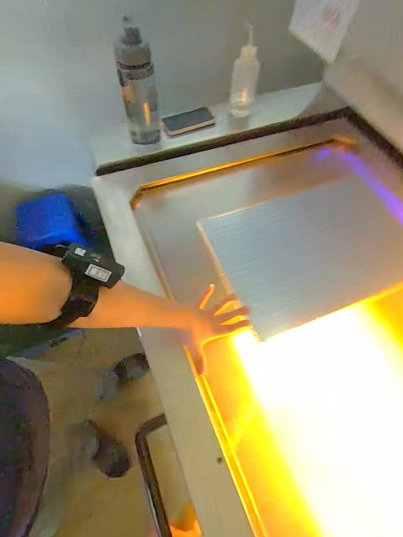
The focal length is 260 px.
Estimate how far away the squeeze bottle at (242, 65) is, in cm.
74.3
